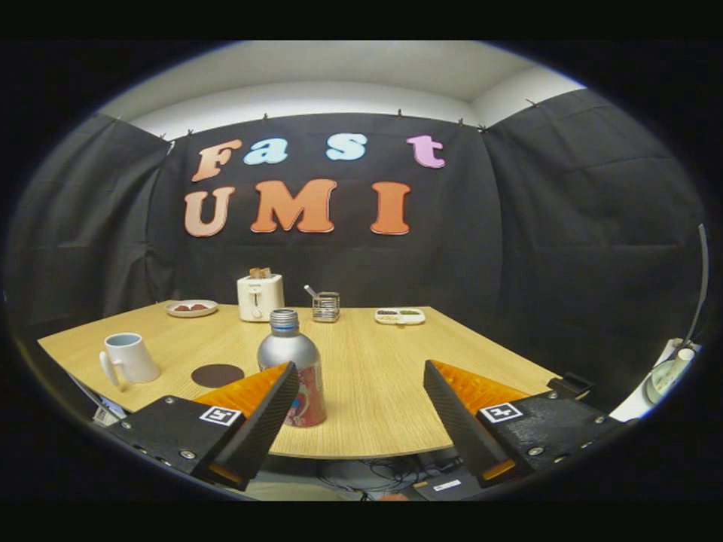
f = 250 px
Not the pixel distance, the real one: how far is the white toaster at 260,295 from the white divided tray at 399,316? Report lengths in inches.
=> Approx. 16.8 inches
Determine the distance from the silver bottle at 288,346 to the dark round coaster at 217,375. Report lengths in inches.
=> Approx. 10.6 inches
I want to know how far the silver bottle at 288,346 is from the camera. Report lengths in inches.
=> Approx. 7.8 inches
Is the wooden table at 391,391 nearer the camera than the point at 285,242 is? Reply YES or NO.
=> YES
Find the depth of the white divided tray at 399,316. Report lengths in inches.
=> Approx. 29.4 inches
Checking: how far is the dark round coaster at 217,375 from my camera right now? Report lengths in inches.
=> Approx. 13.3 inches
